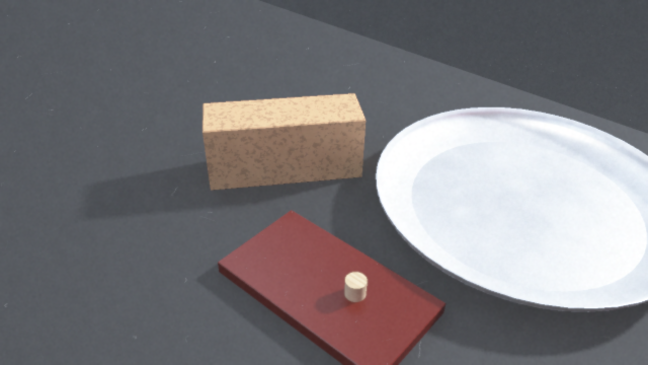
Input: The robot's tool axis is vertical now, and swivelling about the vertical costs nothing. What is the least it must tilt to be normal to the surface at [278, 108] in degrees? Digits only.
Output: 0
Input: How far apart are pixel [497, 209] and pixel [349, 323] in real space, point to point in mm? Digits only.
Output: 159
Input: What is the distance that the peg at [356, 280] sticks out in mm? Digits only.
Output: 12
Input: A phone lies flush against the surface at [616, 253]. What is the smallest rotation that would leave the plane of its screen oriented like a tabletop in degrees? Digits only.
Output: 0
